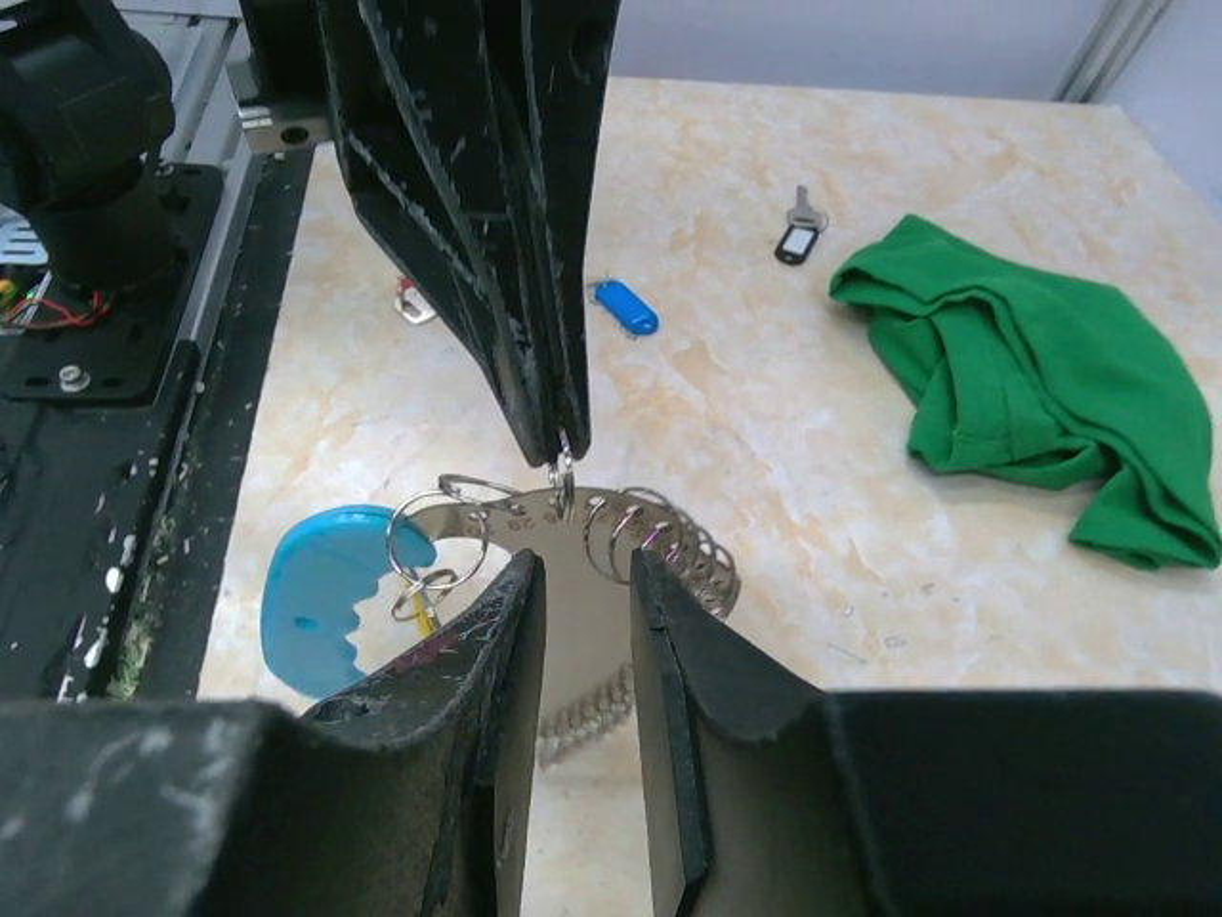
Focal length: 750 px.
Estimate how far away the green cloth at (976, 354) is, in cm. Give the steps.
Actual span ≈ 22.6 cm
Edge pixels: (831, 281), (1208, 472)
Span in pixels = √((1208 - 831)² + (472 - 281)²) = 423 px
Depth = focal length × actual span / span in pixels = 750 × 22.6 / 423 = 40.1 cm
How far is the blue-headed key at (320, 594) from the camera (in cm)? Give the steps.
Actual span ≈ 2.3 cm
Edge pixels: (266, 581), (356, 604)
Span in pixels = √((356 - 266)² + (604 - 581)²) = 93 px
Depth = focal length × actual span / span in pixels = 750 × 2.3 / 93 = 18.5 cm
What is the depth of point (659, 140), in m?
0.577
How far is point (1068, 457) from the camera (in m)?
0.403
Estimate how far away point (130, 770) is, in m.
0.032
